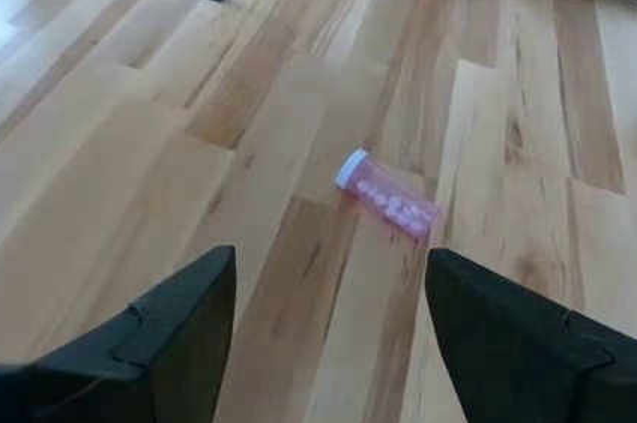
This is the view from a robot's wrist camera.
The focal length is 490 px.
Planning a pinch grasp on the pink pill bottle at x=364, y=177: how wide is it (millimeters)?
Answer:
I'd estimate 22 millimeters.
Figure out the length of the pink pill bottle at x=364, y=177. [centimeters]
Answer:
6.4 centimeters, roughly.
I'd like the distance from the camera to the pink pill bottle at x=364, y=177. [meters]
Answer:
I'd say 0.298 meters.
